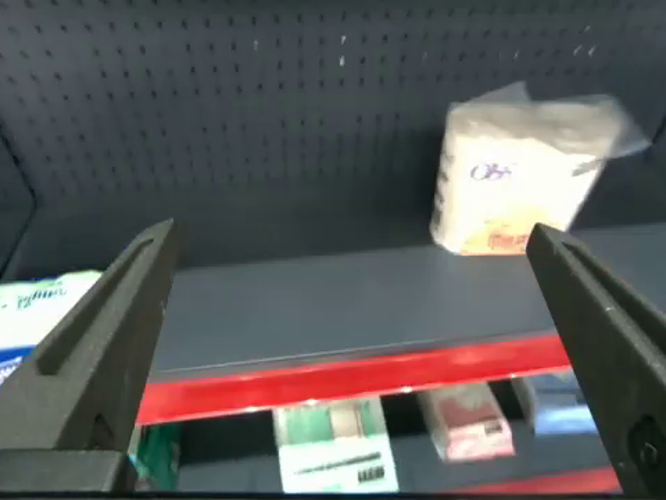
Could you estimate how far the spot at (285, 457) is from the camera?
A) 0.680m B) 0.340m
A
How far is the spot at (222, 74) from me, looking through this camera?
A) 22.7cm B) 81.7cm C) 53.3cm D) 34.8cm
C
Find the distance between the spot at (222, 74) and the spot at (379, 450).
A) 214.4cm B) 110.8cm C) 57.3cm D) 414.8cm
C
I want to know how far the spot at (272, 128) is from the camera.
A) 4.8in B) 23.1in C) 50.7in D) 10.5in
B
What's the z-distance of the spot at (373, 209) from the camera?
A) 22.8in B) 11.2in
A
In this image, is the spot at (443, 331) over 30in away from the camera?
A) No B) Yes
A
